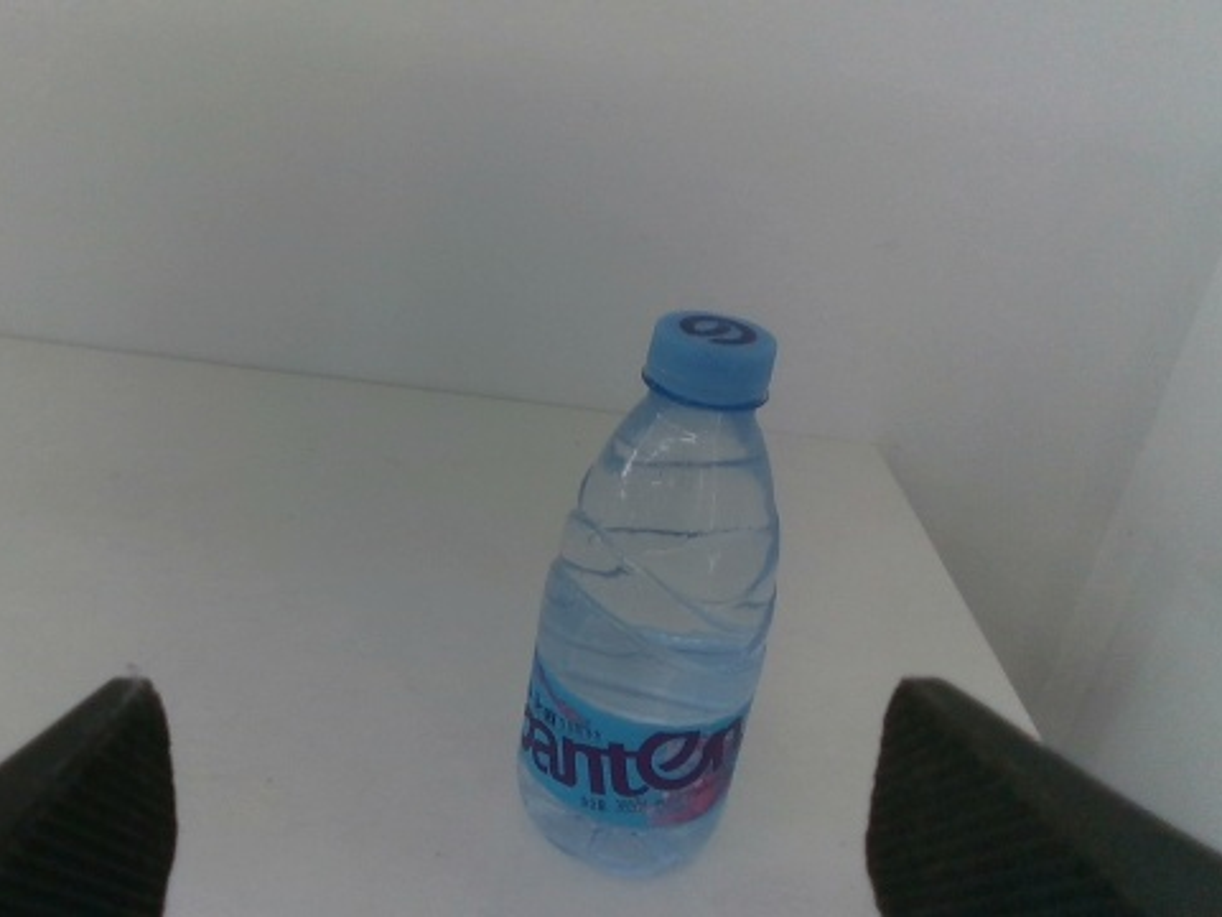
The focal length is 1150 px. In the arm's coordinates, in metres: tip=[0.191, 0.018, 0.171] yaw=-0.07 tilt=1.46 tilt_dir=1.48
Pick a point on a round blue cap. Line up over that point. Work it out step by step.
Round blue cap: at (711, 355)
Spot straight below the gripper: below the picture
Gap right in the picture ≈ 0.055 m
Gap up in the picture ≈ 0.170 m
Picture right, in the arm's axes = (cos(yaw), sin(yaw)) = (cos(-0.07), sin(-0.07)) = (0.998, -0.070)
Picture up, in the arm's axes = (-sin(yaw), cos(yaw)) = (0.070, 0.998)
Move = gap right × picture right + gap up × picture up = 0.055 × (0.998, -0.070) + 0.170 × (0.070, 0.998) = (0.067, 0.166) m
New position = tip + move = (0.191, 0.018) + (0.067, 0.166) = (0.258, 0.184) m
Length of the move = √(0.067² + 0.166²) = 0.179 m
Lined up before moving (within 0.02 m)? 0.179 ≥ 0.02, so no
